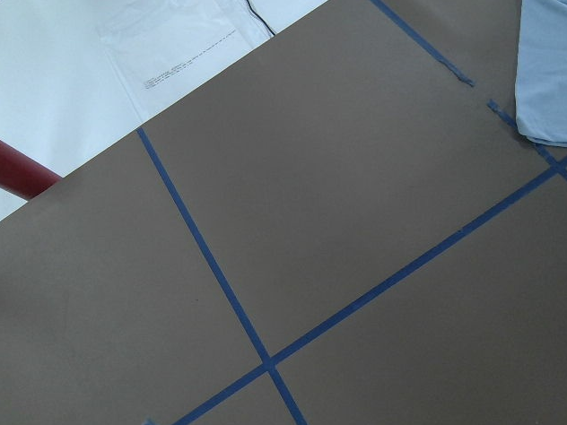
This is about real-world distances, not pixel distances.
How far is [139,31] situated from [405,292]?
29.31 inches

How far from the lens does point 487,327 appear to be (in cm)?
43.9

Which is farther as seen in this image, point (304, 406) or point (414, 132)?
point (414, 132)

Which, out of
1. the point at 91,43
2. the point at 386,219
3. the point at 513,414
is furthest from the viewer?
the point at 91,43

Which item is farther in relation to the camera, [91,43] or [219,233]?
[91,43]

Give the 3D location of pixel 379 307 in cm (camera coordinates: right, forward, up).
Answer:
(10.9, 47.1, -10.7)

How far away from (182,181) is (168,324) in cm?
19.5

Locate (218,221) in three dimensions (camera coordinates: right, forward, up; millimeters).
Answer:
(-86, 555, -11)

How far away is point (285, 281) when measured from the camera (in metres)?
0.506

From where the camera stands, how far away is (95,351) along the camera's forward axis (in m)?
0.530

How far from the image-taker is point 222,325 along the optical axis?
19.86 inches

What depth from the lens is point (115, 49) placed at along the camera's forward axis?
0.858m

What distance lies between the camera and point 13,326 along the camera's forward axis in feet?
1.864

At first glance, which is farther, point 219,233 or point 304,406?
point 219,233

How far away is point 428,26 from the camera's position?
23.06 inches

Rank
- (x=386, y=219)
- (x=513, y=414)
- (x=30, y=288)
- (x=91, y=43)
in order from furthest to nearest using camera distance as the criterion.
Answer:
(x=91, y=43) → (x=30, y=288) → (x=386, y=219) → (x=513, y=414)

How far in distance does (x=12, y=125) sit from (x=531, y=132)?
928 mm

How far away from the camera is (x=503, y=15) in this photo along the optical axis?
1.852ft

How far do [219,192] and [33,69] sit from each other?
2.055 feet

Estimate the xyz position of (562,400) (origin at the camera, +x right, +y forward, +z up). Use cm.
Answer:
(27.2, 40.2, -18.4)

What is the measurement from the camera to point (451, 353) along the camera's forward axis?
43.8 centimetres

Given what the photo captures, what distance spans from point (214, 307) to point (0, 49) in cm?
86.1

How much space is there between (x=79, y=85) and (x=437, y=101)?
695 mm
